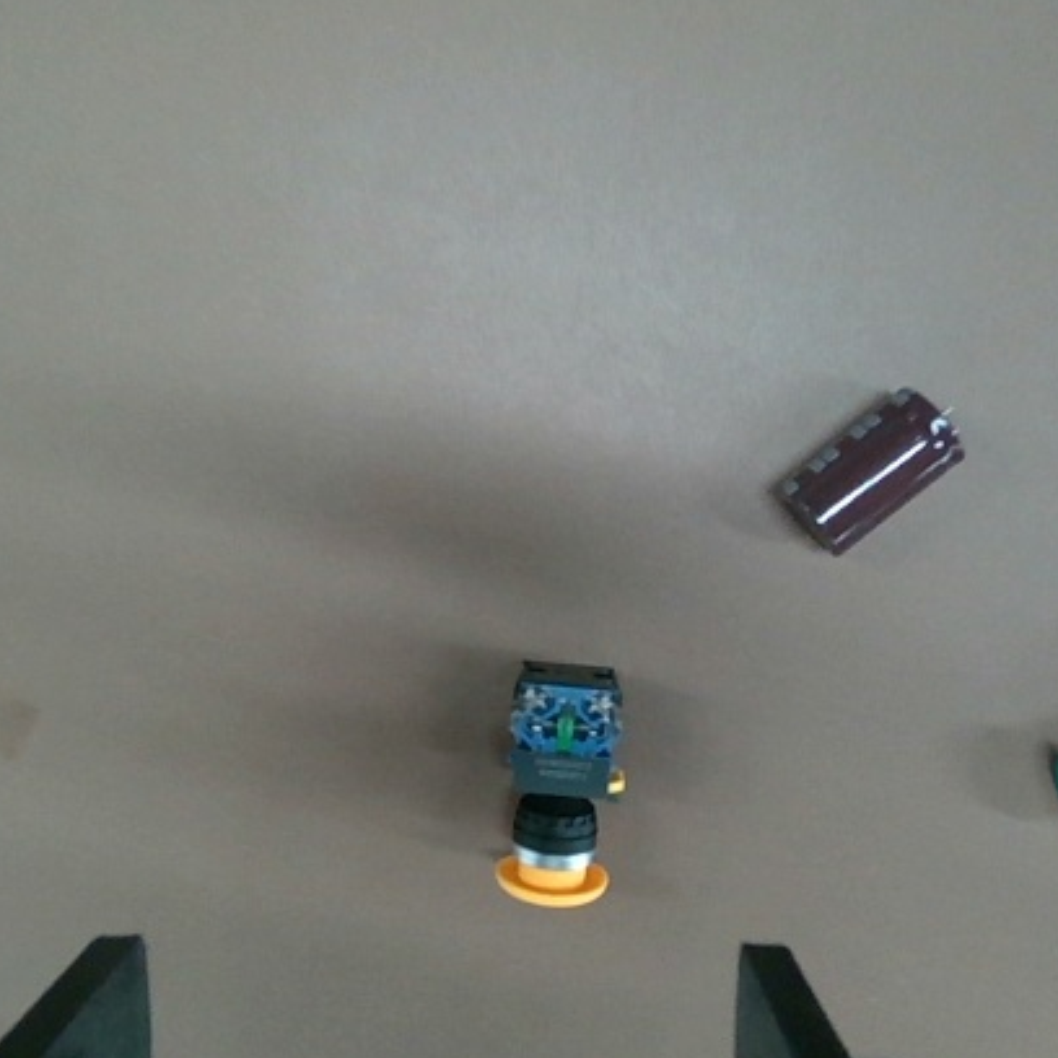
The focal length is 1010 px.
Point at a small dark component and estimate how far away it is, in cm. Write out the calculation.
Location: (901, 447)
Edges: (802, 524), (945, 412)
Span in pixels = sqrt((945 - 802)**2 + (524 - 412)**2) = 182 px
Actual span ~ 5.5 cm
Depth = focal length * actual span / span in pixels = 1010 * 5.5 / 182 = 30.5 cm
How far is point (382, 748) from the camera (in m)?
0.362
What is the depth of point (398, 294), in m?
0.328
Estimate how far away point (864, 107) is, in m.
0.312
